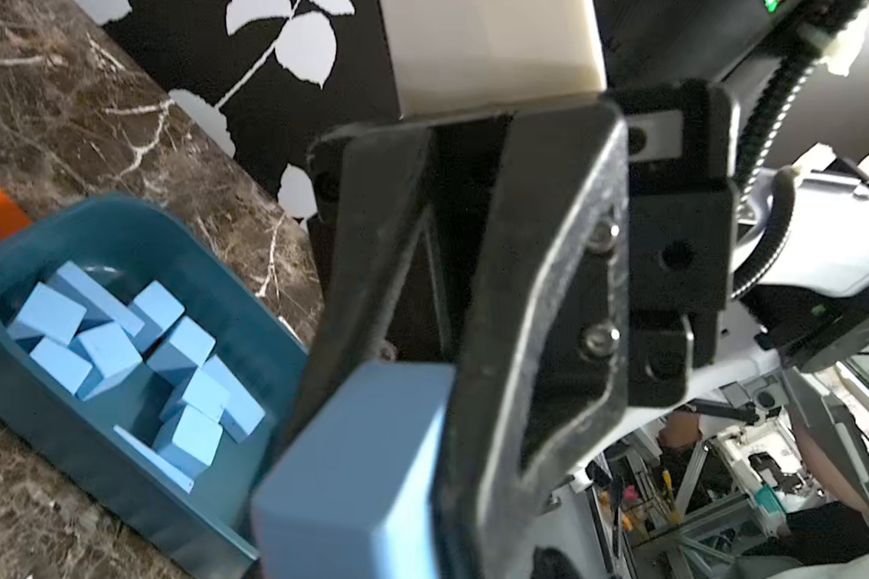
Taking x as the pixel column, increasing rightward, which object would argmin over x return: the blue building block seen at (49,317) or the blue cube seen at (187,345)?
A) the blue cube
B) the blue building block
-> B)
If something is placed just left of the blue cube seen at (187,345) in the picture, is it on the side of the blue cube seen at (187,345) that faces the blue building block seen at (49,317)?
A) yes
B) no
-> A)
